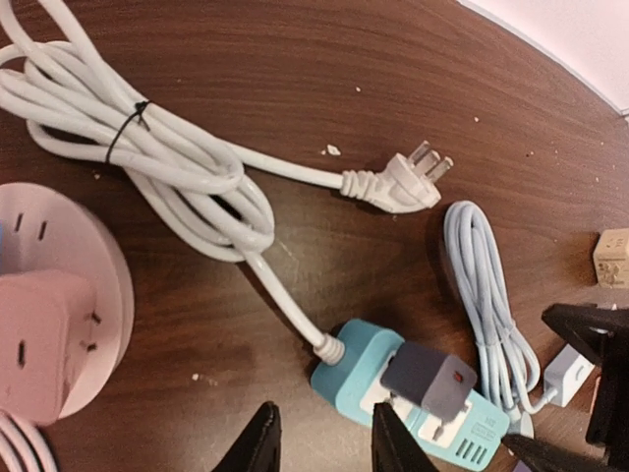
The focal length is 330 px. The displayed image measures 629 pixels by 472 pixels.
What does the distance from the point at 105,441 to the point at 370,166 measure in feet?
0.708

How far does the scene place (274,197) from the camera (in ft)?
0.556

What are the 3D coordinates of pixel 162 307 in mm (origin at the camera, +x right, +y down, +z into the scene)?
(-77, 29, 145)

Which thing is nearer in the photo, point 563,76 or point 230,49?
point 230,49

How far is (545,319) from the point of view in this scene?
14.9 cm

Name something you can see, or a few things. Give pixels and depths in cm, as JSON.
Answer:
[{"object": "plug", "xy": [428, 380], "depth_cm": 13.0}, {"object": "strip", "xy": [359, 358], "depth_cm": 15.2}]

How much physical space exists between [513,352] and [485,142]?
16.7 cm

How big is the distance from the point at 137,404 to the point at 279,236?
0.379 feet

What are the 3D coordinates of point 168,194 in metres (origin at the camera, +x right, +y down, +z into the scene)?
(-0.069, -0.023, 0.136)

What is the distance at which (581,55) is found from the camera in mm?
339

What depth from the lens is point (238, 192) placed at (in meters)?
0.151

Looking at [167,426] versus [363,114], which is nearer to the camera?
[167,426]

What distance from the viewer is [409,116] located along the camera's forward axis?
0.208 metres

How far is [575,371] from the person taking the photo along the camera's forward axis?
0.254 m

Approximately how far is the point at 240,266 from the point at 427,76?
0.626 feet

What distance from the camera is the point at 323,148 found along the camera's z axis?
18.2 cm

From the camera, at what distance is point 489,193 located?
0.238 m
